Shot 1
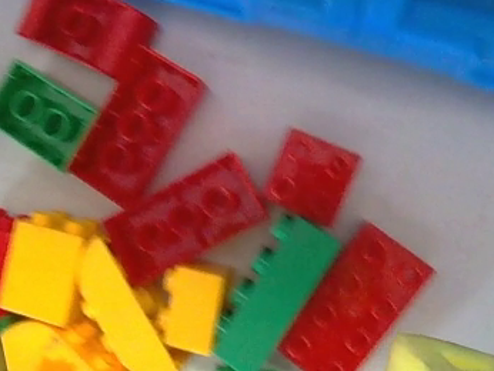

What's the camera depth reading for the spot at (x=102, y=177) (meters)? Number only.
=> 0.239
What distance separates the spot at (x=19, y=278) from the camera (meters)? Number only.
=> 0.230
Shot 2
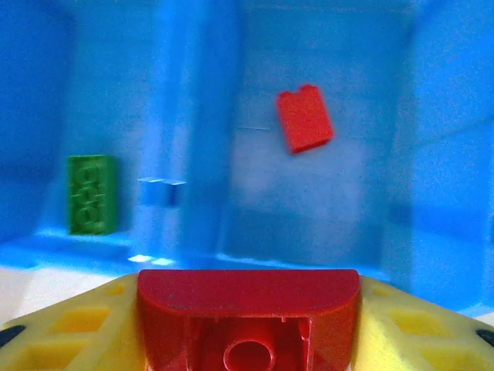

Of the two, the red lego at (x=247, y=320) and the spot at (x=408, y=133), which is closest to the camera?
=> red lego at (x=247, y=320)
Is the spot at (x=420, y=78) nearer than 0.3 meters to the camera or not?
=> yep
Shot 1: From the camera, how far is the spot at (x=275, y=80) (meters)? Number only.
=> 0.251
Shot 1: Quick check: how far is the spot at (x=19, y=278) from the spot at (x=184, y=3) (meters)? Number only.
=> 0.135
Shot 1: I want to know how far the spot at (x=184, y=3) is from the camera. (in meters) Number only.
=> 0.229
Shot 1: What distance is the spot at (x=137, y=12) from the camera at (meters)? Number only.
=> 0.238
